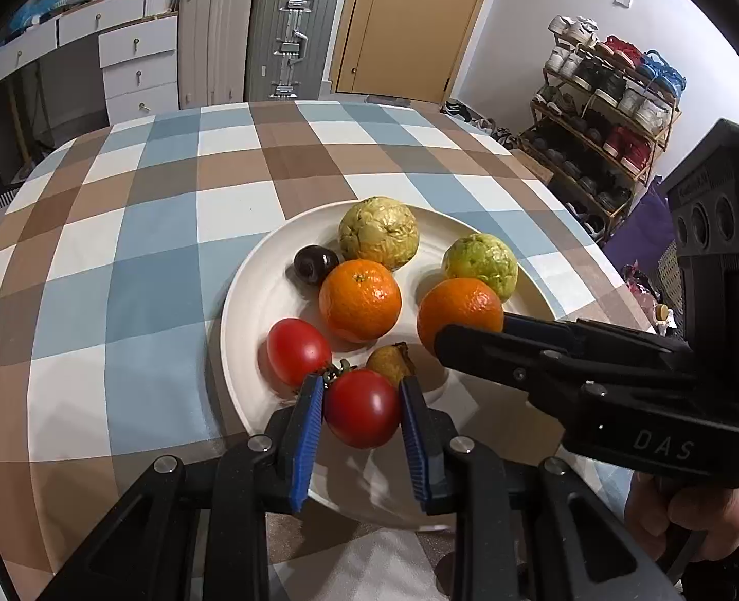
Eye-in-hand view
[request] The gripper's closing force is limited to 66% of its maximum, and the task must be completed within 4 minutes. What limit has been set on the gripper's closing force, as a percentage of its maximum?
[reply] The closing force is limited to 66% of its maximum.
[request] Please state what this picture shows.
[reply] A black gripper is positioned over a pale plate of assorted fruit and tomatoes on a table with a checked cloth, with a shoe rack and a door in the background.
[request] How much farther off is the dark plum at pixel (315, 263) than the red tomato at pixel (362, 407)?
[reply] 7.0 centimetres.
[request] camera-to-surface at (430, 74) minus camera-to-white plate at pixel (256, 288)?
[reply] 187.6 centimetres.
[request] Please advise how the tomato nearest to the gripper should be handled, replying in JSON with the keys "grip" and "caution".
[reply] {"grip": "Close the jaws gently and evenly on both sides of the tomato.", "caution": "Avoid excessive force, as the skin may split and the flesh may bruise."}
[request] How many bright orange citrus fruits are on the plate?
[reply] There are two bright orange citrus fruits on the plate.
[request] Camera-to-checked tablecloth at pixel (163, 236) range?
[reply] 19.5 centimetres.
